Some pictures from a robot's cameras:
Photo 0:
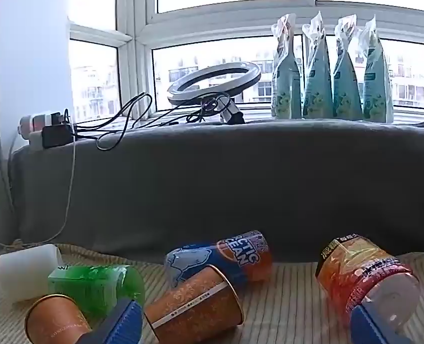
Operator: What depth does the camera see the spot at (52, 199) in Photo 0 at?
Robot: about 21.7 inches
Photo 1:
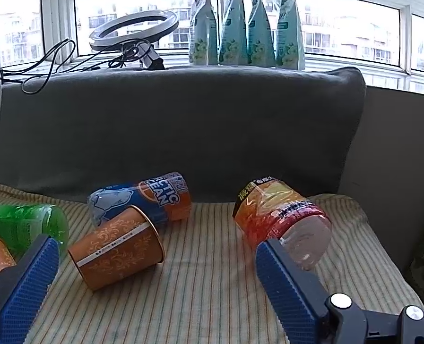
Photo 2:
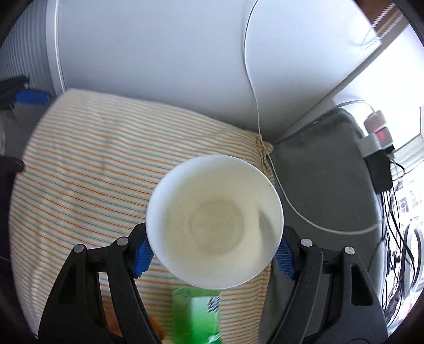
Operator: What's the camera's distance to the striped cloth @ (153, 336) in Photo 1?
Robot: about 8.9 inches
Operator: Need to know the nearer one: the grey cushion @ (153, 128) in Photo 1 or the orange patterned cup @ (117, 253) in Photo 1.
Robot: the orange patterned cup
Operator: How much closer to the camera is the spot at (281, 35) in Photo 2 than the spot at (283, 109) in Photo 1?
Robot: 9.8 inches
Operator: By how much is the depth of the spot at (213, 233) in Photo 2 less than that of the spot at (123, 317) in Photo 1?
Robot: 5.8 inches
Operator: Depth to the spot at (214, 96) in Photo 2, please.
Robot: about 12.5 inches
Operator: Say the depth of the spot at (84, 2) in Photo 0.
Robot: about 38.5 inches
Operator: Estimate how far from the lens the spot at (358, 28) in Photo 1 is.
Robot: about 42.9 inches
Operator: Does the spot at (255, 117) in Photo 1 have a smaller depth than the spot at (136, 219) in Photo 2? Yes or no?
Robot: no
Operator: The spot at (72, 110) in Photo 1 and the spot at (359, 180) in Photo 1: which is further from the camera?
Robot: the spot at (359, 180) in Photo 1
